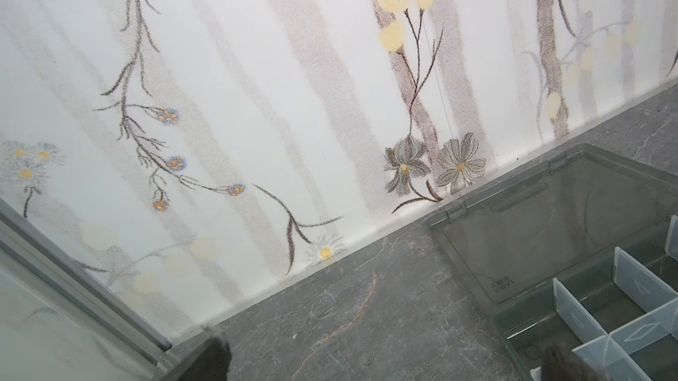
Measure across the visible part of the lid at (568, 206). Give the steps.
Real span ≈ 30.7 cm
Edges: (454, 267), (646, 166)
Span in pixels = √((646 − 454)² + (267 − 166)²) = 217 px
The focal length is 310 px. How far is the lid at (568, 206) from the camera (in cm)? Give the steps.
Distance = focal length × real span ÷ span in pixels = 310 × 30.7 ÷ 217 = 43.9 cm
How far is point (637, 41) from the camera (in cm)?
59.6
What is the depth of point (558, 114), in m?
0.606
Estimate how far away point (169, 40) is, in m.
0.383
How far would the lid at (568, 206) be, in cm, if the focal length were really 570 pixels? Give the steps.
Distance = focal length × real span ÷ span in pixels = 570 × 30.7 ÷ 217 = 80.6 cm
